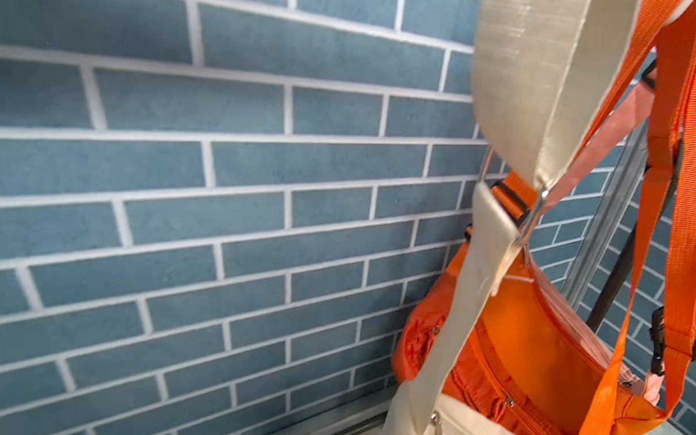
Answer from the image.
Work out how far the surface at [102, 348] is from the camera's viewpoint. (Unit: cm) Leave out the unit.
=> 35.0
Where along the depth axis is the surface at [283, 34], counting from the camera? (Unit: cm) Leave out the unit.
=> 31.4
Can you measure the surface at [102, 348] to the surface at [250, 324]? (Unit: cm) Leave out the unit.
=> 11.8
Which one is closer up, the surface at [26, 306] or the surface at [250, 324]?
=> surface at [26, 306]
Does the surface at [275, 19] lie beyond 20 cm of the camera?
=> yes
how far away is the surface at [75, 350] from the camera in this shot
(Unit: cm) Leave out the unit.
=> 34.0
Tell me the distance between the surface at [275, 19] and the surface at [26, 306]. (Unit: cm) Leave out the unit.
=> 26.0
